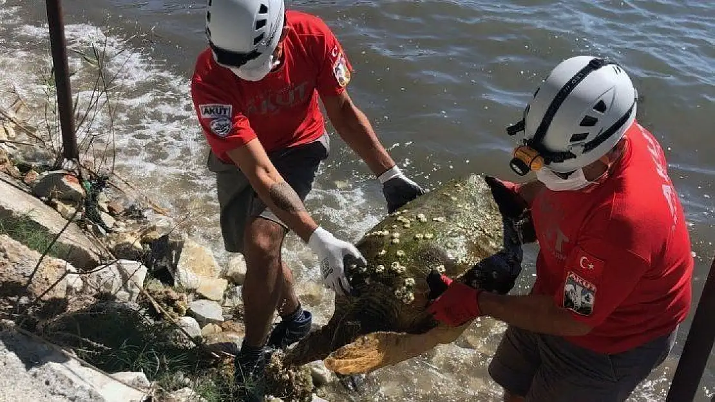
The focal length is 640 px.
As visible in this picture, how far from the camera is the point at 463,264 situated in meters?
3.11

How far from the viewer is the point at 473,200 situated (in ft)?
11.2

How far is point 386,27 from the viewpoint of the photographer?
29.5ft

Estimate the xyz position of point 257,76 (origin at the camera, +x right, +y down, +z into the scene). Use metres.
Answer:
(-0.50, -0.62, 3.22)

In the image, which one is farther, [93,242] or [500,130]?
[500,130]

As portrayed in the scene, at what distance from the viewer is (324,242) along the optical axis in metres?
3.00

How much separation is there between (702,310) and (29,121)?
19.8 feet

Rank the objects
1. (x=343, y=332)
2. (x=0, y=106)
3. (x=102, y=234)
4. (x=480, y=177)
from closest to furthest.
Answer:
(x=343, y=332) → (x=480, y=177) → (x=102, y=234) → (x=0, y=106)

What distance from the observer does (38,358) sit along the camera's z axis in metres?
2.57

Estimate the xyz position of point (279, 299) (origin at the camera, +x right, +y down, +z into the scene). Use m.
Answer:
(-0.43, 0.54, 3.50)

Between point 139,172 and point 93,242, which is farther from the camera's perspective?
point 139,172

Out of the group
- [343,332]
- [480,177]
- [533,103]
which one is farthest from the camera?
[480,177]

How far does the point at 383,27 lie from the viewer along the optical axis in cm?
898

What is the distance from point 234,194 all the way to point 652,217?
2225 millimetres

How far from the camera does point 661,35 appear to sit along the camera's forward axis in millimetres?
8508

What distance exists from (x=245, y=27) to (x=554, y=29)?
254 inches

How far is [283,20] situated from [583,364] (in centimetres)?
212

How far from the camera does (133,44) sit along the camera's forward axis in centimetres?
873

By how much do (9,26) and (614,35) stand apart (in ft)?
26.5

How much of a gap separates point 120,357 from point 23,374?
64cm

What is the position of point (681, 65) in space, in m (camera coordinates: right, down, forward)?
(3.92, -1.64, 7.78)

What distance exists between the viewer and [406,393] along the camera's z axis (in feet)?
12.6

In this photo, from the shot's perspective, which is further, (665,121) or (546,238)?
(665,121)
